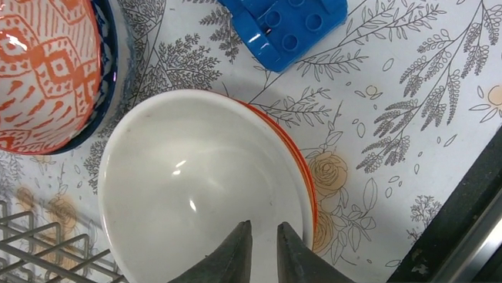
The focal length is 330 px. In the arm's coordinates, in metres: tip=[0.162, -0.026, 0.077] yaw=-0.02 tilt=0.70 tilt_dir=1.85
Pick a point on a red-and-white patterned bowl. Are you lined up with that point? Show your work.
Red-and-white patterned bowl: pixel (18, 54)
Spot straight below the gripper: (282, 206)
Offset right in the image ≈ -0.176 m
Offset up in the image ≈ 0.091 m
Image right, in the arm's axes = (cos(yaw), sin(yaw)) = (cos(-0.02), sin(-0.02)) = (1.000, -0.020)
Image up, in the arm's axes = (-sin(yaw), cos(yaw)) = (0.020, 1.000)
Move = offset right × image right + offset up × image up = -0.176 × (1.000, -0.020) + 0.091 × (0.020, 1.000) = (-0.174, 0.095) m
Target = tip + move = (0.162, -0.026) + (-0.174, 0.095) = (-0.012, 0.069) m
Distance to move = √((-0.174)² + 0.095²) = 0.198 m
Lined up (within 0.02 m)? 0.198 ≥ 0.02, so no
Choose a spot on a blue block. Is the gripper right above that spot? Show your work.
Blue block: pixel (282, 26)
Spot straight below the gripper: (282, 206)
Offset right in the image ≈ -0.003 m
Offset up in the image ≈ 0.097 m
Image right, in the arm's axes = (cos(yaw), sin(yaw)) = (cos(-0.02), sin(-0.02)) = (1.000, -0.020)
Image up, in the arm's axes = (-sin(yaw), cos(yaw)) = (0.020, 1.000)
Move = offset right × image right + offset up × image up = -0.003 × (1.000, -0.020) + 0.097 × (0.020, 1.000) = (-0.001, 0.097) m
Target = tip + move = (0.162, -0.026) + (-0.001, 0.097) = (0.161, 0.071) m
Distance to move = √((-0.001)² + 0.097²) = 0.097 m
Lined up (within 0.02 m)? 0.097 ≥ 0.02, so no
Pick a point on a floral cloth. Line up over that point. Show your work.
Floral cloth: pixel (393, 103)
Spot straight below the gripper: (282, 206)
Offset right in the image ≈ 0.058 m
Offset up in the image ≈ 0.056 m
Image right, in the arm's axes = (cos(yaw), sin(yaw)) = (cos(-0.02), sin(-0.02)) = (1.000, -0.020)
Image up, in the arm's axes = (-sin(yaw), cos(yaw)) = (0.020, 1.000)
Move = offset right × image right + offset up × image up = 0.058 × (1.000, -0.020) + 0.056 × (0.020, 1.000) = (0.059, 0.055) m
Target = tip + move = (0.162, -0.026) + (0.059, 0.055) = (0.221, 0.029) m
Distance to move = √(0.059² + 0.055²) = 0.081 m
Already lined up (within 0.02 m)? 0.081 ≥ 0.02, so no
